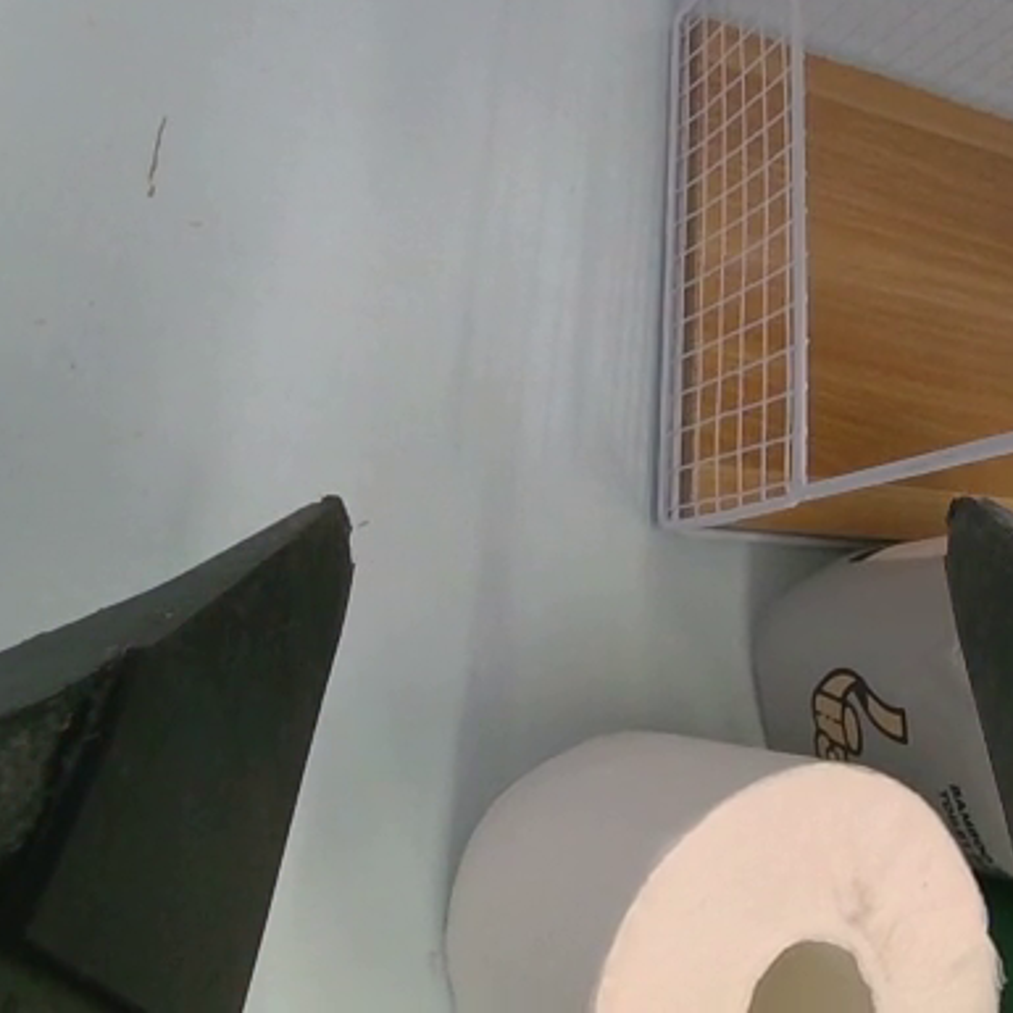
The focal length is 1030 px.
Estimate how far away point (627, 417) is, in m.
0.353
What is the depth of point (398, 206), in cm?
33.3
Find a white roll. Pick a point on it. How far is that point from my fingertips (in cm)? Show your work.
Where the fingertips would meet: at (643, 512), depth: about 14.9 cm
White roll: at (656, 874), depth: about 21.8 cm
Forward = object depth - fingertip depth = 21.8 - 14.9 = 6.9 cm
Right of the fingertips: about 0.2 cm
Down from the fingertips: about 8.6 cm
Distance = sqrt(forward^2 + right^2 + down^2) = sqrt(6.9^2 + 0.2^2 + 8.6^2) = 11.0 cm
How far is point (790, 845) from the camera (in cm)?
23.3
